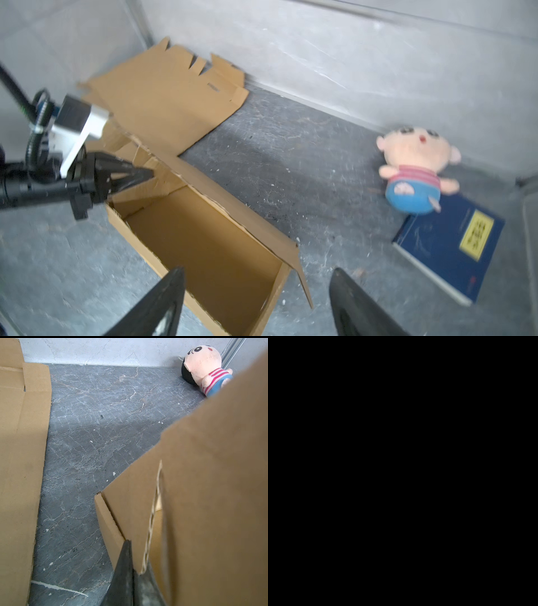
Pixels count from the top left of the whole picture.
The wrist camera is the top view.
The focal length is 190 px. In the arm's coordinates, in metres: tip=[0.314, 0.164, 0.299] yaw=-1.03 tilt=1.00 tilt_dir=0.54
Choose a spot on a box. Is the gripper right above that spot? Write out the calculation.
Box: pixel (204, 241)
Where the gripper would land: (255, 282)
Offset right in the image ≈ -0.097 m
Offset up in the image ≈ 0.065 m
Image right, in the arm's axes = (cos(yaw), sin(yaw)) = (cos(-1.03), sin(-1.03)) = (0.515, -0.857)
Image up, in the arm's axes = (-sin(yaw), cos(yaw)) = (0.857, 0.515)
Move = offset right × image right + offset up × image up = -0.097 × (0.515, -0.857) + 0.065 × (0.857, 0.515) = (0.006, 0.117) m
New position = tip + move = (0.314, 0.164) + (0.006, 0.117) = (0.320, 0.281) m
Length of the move = √(0.006² + 0.117²) = 0.117 m
Lined up (within 0.02 m)? 0.117 ≥ 0.02, so no
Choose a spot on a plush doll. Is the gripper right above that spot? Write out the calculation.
Plush doll: pixel (416, 171)
Where the gripper would land: (255, 282)
Offset right in the image ≈ 0.313 m
Offset up in the image ≈ 0.171 m
Image right, in the arm's axes = (cos(yaw), sin(yaw)) = (cos(-1.03), sin(-1.03)) = (0.515, -0.857)
Image up, in the arm's axes = (-sin(yaw), cos(yaw)) = (0.857, 0.515)
Move = offset right × image right + offset up × image up = 0.313 × (0.515, -0.857) + 0.171 × (0.857, 0.515) = (0.308, -0.180) m
New position = tip + move = (0.314, 0.164) + (0.308, -0.180) = (0.622, -0.016) m
Length of the move = √(0.308² + (-0.180)²) = 0.357 m
Lined up (within 0.02 m)? 0.357 ≥ 0.02, so no
